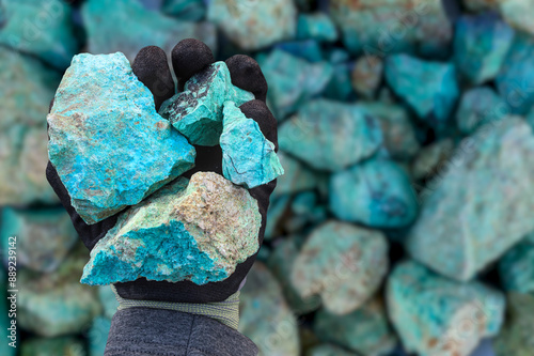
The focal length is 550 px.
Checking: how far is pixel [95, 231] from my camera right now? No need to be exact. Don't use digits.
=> forty-one centimetres
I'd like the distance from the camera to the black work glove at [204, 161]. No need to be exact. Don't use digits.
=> forty-two centimetres
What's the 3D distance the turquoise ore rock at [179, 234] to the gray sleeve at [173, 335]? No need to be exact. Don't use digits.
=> eight centimetres
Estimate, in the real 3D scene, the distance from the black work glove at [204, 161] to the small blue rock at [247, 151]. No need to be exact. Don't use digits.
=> six centimetres
